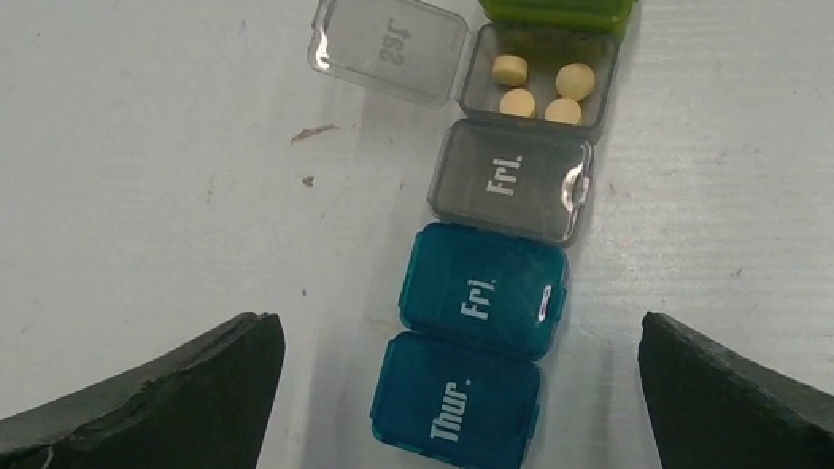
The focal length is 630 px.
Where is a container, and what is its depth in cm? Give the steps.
Position in the image: (485, 291)
Edges: (408, 268), (562, 308)
Size in the image = √((562 − 408)² + (308 − 268)²) = 159 px
True size ≈ 4.0 cm
Depth = focal length × true size / size in the image = 630 × 4.0 / 159 = 15.8 cm
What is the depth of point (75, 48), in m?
0.236
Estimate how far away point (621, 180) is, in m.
0.173
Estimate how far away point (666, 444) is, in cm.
12.9
